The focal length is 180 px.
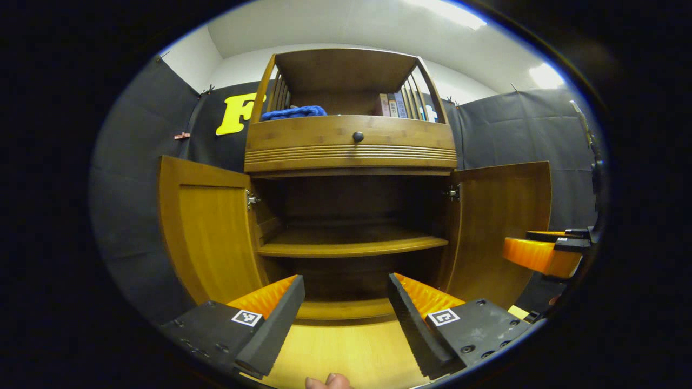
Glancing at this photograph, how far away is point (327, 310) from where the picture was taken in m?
0.492

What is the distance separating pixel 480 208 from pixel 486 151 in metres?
1.064

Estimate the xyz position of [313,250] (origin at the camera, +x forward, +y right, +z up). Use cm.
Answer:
(42.1, -8.2, -15.8)

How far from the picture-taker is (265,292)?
101mm

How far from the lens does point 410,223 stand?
27.21 inches

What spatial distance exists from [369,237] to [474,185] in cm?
35.9

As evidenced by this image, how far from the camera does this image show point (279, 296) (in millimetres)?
101

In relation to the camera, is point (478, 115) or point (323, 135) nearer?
point (323, 135)

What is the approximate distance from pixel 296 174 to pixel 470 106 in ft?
4.931

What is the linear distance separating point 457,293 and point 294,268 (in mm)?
707

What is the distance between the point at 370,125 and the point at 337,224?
1.674ft

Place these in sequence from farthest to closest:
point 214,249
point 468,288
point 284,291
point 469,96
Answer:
point 469,96 > point 468,288 > point 214,249 > point 284,291

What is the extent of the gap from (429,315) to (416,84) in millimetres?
811

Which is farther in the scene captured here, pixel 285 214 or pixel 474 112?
pixel 474 112

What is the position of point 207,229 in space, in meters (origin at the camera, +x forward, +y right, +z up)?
(0.200, -0.215, -0.058)

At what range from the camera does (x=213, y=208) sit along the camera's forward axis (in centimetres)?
22.4

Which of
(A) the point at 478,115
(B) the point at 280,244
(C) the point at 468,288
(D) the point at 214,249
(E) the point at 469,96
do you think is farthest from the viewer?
(E) the point at 469,96

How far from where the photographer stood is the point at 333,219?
0.767 metres

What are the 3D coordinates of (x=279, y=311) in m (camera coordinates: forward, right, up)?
(0.079, -0.041, -0.080)

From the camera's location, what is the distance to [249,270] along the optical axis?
0.333 meters

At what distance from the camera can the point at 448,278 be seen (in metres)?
0.395

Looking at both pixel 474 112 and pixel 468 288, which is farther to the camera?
pixel 474 112

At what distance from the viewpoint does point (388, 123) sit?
401 millimetres
